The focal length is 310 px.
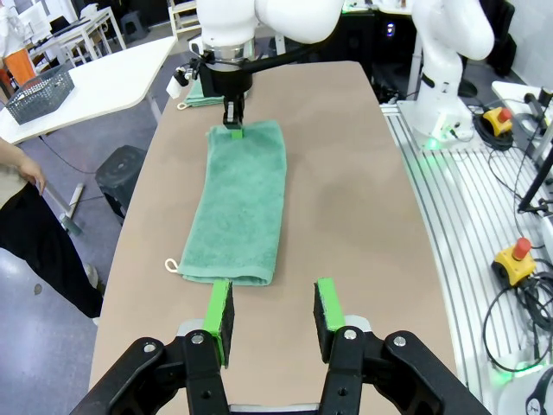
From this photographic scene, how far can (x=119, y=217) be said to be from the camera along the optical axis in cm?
163.2

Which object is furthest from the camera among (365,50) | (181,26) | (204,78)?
(181,26)

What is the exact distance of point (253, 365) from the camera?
1.387 ft

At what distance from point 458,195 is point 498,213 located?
125 mm

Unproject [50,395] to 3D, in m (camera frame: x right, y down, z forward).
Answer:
(-1.160, 0.936, 1.130)

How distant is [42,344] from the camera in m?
1.300

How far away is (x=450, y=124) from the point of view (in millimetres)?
777

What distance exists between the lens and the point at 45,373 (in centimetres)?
120.1

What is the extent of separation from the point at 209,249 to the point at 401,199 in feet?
1.201

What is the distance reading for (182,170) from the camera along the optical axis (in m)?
0.680

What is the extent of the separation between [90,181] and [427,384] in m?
2.444

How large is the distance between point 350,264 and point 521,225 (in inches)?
21.14

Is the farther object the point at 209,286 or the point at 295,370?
the point at 209,286

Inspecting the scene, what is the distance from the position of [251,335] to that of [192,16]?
152.66 inches

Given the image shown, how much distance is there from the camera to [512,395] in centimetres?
38.6

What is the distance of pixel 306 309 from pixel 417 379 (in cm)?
39.4

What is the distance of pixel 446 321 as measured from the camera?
0.417 meters

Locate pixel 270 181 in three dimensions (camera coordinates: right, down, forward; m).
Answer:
(-0.007, -0.067, 0.610)

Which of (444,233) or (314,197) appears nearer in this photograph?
(314,197)

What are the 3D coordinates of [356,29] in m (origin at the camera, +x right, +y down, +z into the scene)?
(0.467, -1.047, 1.517)

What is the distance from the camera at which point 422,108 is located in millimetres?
788

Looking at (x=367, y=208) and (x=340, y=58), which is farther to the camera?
(x=340, y=58)

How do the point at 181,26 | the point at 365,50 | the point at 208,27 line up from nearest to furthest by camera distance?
the point at 208,27 → the point at 365,50 → the point at 181,26
